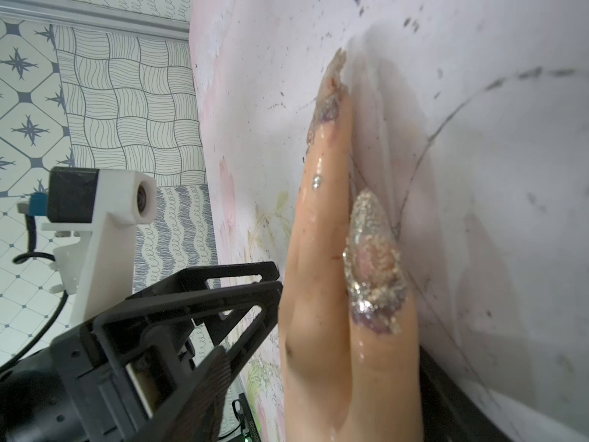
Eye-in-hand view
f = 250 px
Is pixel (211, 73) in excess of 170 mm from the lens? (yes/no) yes
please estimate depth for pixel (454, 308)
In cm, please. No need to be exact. around 8 cm
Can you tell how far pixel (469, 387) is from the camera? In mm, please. around 74 mm
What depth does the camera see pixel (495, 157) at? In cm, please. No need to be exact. around 6 cm
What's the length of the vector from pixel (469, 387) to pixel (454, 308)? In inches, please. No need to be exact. around 1 in
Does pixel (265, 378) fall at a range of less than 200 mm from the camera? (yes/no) no
